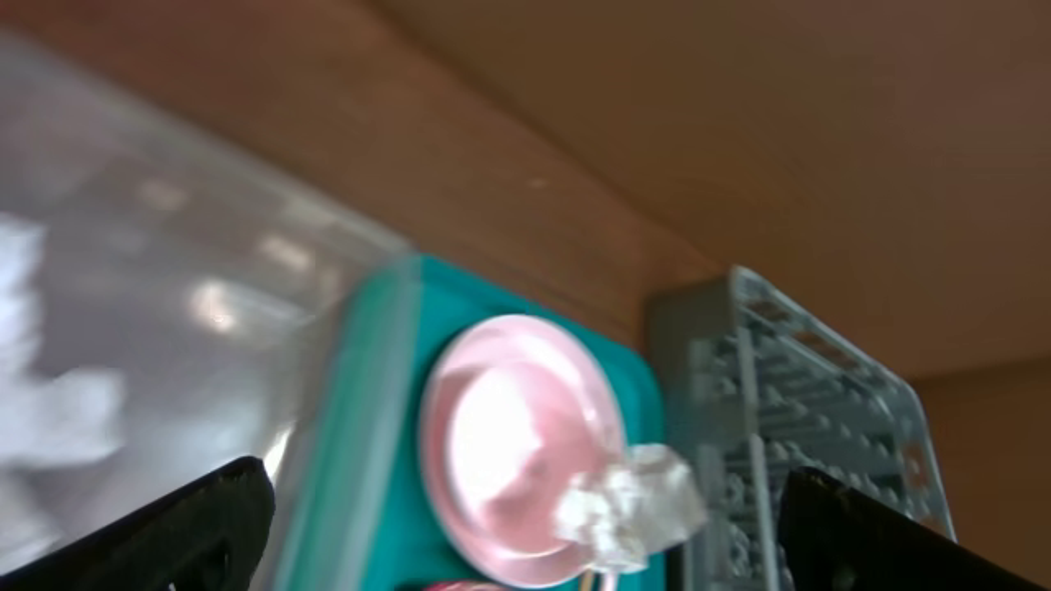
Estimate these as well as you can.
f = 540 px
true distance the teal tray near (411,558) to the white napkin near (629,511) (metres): 0.137
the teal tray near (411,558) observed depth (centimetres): 31.3
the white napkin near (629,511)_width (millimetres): 85
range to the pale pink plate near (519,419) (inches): 15.3
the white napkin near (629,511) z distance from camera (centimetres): 33.9
